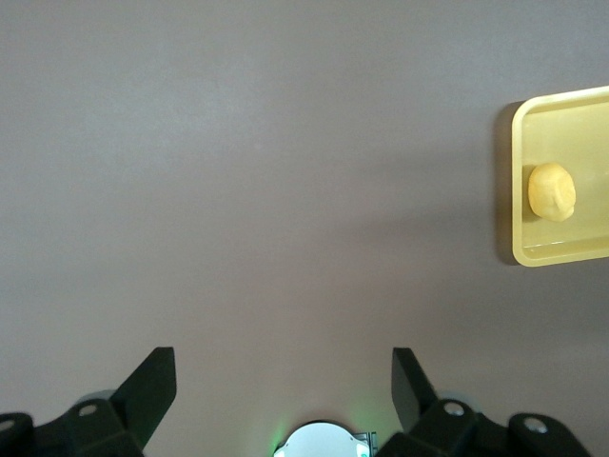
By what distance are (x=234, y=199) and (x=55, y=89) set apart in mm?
314

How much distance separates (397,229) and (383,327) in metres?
0.178

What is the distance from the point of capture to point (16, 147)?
0.579 m

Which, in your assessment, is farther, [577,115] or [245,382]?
[245,382]

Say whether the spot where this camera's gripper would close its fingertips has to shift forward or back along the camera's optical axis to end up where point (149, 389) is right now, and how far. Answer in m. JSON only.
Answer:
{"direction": "back", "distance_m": 0.038}

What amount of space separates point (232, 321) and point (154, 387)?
53.3 centimetres

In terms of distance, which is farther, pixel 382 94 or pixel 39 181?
pixel 39 181

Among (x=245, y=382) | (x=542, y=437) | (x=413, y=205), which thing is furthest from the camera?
(x=245, y=382)

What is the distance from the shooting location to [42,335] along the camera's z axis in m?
0.663

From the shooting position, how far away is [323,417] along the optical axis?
695 mm

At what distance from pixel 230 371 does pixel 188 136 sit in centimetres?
41.9

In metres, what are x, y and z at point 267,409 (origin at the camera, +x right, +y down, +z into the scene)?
(-0.075, 0.335, 0.693)

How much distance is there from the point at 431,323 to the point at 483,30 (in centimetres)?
46.4

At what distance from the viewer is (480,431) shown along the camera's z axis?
10.0cm

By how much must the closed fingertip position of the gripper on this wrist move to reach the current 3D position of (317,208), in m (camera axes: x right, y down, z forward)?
(0.026, -0.100, 0.431)

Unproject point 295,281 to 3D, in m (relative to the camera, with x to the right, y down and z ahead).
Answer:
(-0.020, 0.083, 0.627)

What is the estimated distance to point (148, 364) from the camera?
0.436ft

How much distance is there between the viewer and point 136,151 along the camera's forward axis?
1.895 ft

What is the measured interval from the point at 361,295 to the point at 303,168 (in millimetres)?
235

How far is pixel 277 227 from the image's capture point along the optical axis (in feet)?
1.982

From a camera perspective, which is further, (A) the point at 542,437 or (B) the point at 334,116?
(B) the point at 334,116

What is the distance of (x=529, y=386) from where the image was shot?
0.668 meters

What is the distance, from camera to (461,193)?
58.6 cm

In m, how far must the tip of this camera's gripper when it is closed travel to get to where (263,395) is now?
0.579

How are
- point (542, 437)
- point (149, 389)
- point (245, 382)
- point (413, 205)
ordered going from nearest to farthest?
point (542, 437)
point (149, 389)
point (413, 205)
point (245, 382)

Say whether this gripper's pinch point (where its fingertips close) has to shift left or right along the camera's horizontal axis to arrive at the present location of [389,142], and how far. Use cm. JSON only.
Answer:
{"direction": "right", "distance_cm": 13.7}

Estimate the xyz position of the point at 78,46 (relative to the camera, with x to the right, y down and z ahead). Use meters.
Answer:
(-0.338, -0.275, 0.540)
